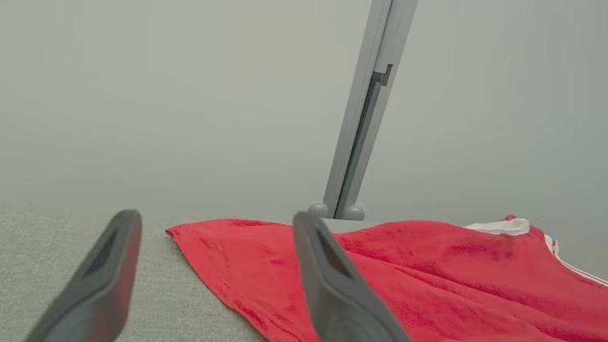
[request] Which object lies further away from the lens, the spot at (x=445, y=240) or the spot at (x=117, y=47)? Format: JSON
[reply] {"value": "spot at (x=117, y=47)"}
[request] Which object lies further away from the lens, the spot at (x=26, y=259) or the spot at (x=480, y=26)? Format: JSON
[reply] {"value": "spot at (x=480, y=26)"}
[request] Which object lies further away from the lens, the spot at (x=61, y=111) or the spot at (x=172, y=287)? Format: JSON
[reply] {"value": "spot at (x=61, y=111)"}
